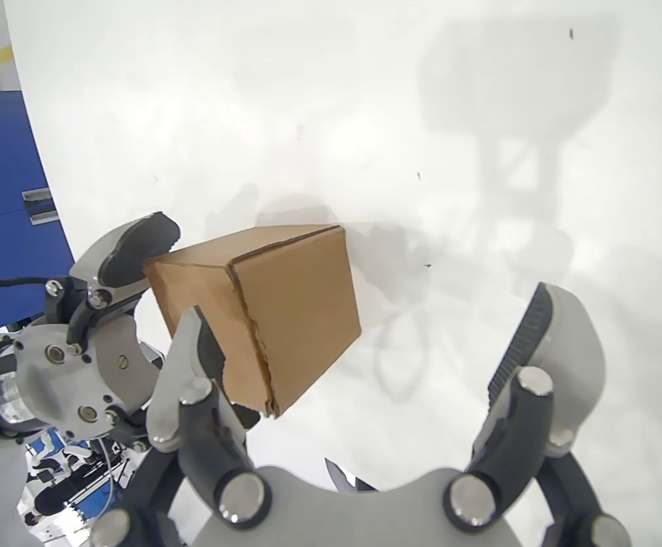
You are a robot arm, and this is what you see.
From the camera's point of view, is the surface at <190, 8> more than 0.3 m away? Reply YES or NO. NO
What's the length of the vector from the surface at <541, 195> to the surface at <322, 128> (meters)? 0.115 m
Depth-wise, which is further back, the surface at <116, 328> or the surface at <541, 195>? the surface at <116, 328>
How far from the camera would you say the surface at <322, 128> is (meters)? 0.174 m
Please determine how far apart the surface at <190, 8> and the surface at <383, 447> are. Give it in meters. 0.338 m
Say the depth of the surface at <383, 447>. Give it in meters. 0.242 m
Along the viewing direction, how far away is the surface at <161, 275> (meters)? 0.161 m
